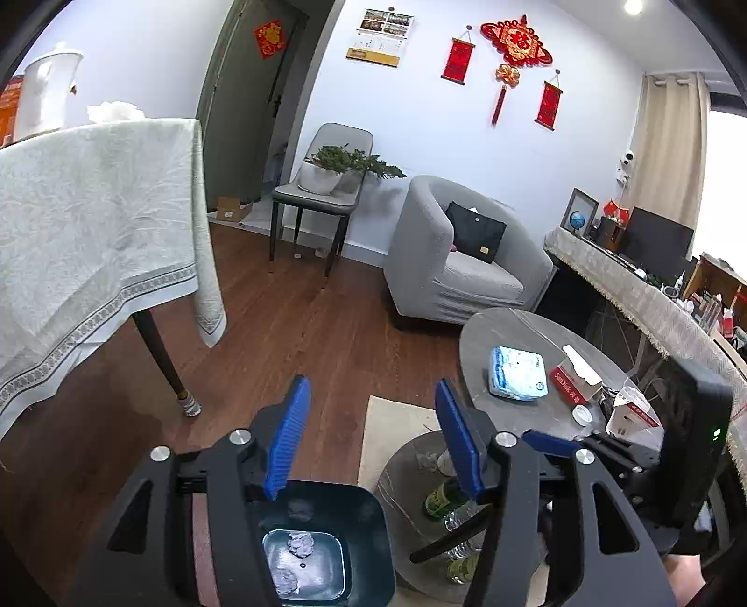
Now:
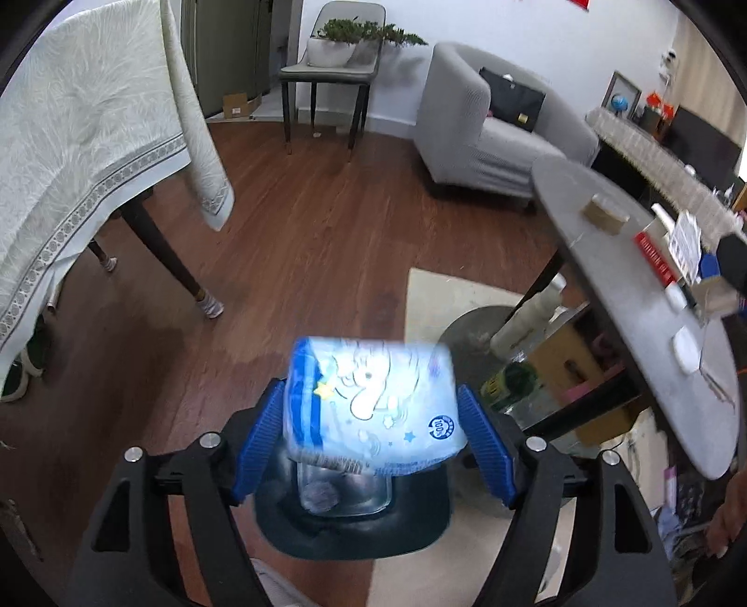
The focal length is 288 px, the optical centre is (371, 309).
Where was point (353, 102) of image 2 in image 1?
[333, 230]
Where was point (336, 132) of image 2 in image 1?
[316, 255]
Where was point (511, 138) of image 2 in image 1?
[471, 273]
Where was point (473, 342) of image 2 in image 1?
[422, 461]
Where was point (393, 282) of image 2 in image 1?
[354, 407]
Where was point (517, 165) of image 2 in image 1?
[475, 297]
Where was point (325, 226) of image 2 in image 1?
[297, 349]
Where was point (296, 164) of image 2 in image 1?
[277, 283]
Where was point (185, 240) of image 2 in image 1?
[170, 337]
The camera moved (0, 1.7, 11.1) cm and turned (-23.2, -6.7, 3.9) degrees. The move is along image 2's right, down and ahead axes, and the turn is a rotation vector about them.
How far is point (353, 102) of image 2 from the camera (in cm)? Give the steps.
Same point in image 1: (333, 230)
Lens distortion: too large to triangulate
Depth by eye ≈ 133.2 cm
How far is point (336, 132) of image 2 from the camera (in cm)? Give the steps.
Same point in image 1: (316, 255)
Lens distortion: too large to triangulate
Depth by eye ≈ 139.8 cm
